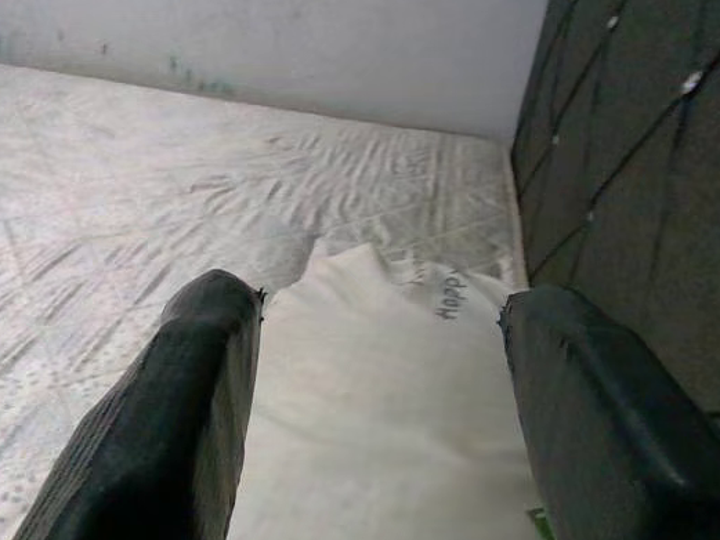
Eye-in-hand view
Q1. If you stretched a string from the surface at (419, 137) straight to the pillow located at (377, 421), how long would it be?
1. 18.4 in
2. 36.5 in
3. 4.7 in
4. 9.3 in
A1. 2. 36.5 in

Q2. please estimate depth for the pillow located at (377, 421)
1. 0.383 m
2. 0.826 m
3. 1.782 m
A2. 1. 0.383 m

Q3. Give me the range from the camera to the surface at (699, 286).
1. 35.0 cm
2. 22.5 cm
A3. 1. 35.0 cm

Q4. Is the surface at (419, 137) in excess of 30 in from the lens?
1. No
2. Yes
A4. 2. Yes

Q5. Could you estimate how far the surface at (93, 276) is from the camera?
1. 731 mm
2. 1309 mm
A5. 1. 731 mm

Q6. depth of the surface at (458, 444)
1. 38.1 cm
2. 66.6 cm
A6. 1. 38.1 cm

